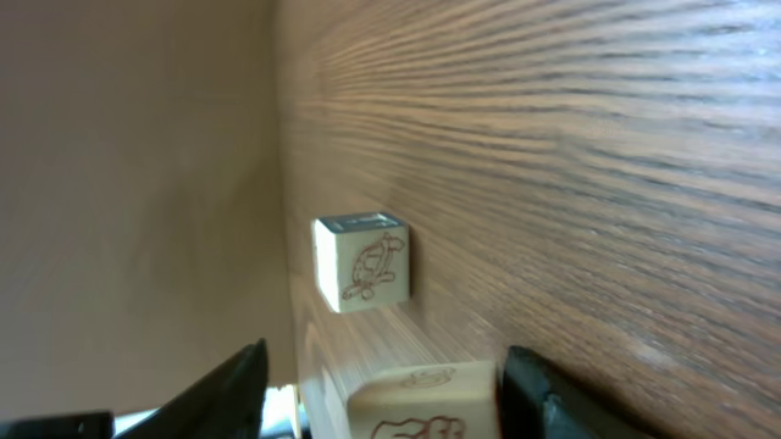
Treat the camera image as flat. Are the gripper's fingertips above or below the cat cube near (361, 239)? below
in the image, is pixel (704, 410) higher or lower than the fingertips lower
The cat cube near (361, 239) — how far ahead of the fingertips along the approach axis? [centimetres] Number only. 5.1
